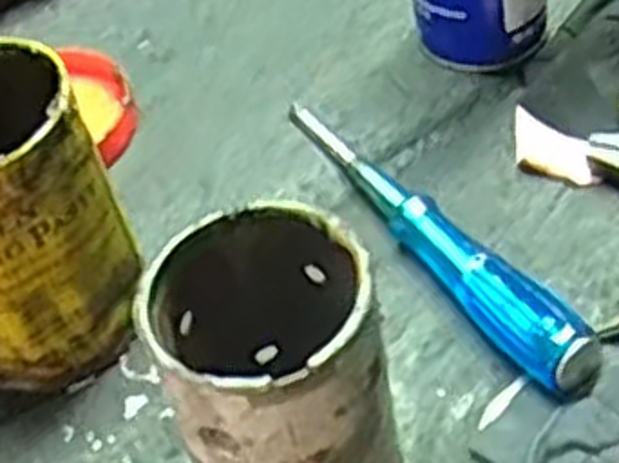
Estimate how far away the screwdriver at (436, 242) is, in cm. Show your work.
Edges: (289, 116), (601, 367)
True span across the view: about 16.3 cm
Apparent span = sqrt((601 - 289)^2 + (367 - 116)^2) = 400 px
Focal length: about 1170 px
Distance = focal length * true span / apparent span = 1170 * 16.3 / 400 = 47.7 cm
